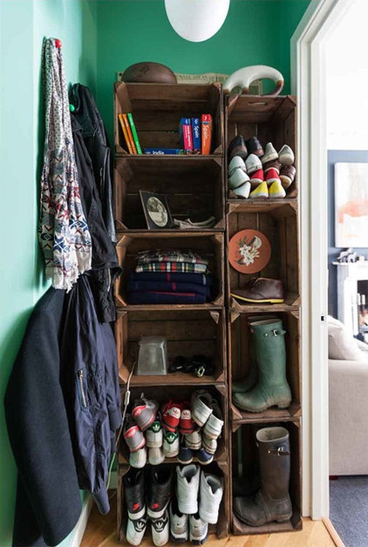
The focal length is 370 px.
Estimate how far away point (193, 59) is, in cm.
180.3
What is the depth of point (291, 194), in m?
1.559
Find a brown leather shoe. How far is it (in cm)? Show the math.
Pixel: (261, 291)
Edge pixels: (230, 293), (282, 290)
Apparent span = sqrt((282 - 230)^2 + (293 - 290)^2) = 52 px
Real span ≈ 22.8 cm
Depth = focal length * real span / apparent span = 370 * 22.8 / 52 = 162.2 cm
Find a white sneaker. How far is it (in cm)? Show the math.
Pixel: (210, 497)
Edge pixels: (210, 474), (210, 523)
Apparent span = 523 - 474 = 49 px
Real span ≈ 20.6 cm
Depth = focal length * real span / apparent span = 370 * 20.6 / 49 = 155.6 cm
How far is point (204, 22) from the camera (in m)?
1.268
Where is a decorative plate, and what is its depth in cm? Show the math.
Pixel: (248, 251)
Edge pixels: (245, 273), (253, 230)
Apparent span = sqrt((253 - 245)^2 + (273 - 230)^2) = 44 px
Real span ≈ 21.0 cm
Depth = focal length * real span / apparent span = 370 * 21.0 / 44 = 176.6 cm
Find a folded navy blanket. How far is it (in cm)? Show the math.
Pixel: (172, 277)
Edge pixels: (129, 275), (212, 279)
Apparent span = sqrt((212 - 129)^2 + (279 - 275)^2) = 83 px
Real span ≈ 35.5 cm
Depth = focal length * real span / apparent span = 370 * 35.5 / 83 = 158.3 cm
